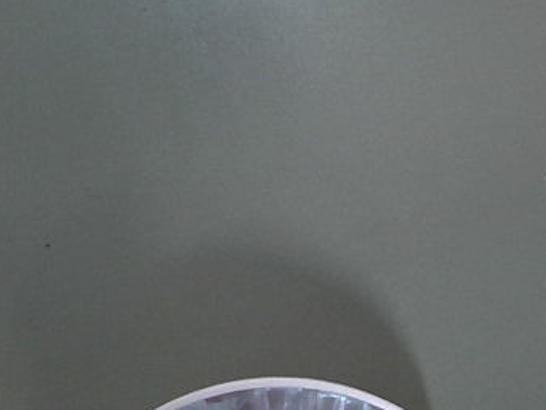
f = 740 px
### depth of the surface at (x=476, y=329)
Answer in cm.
approx. 37.8 cm

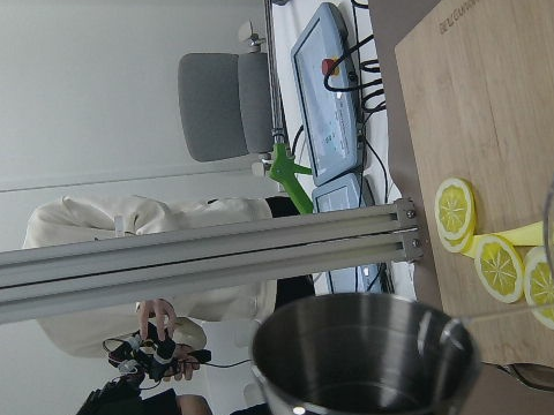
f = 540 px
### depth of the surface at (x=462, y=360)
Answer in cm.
approx. 17.4 cm

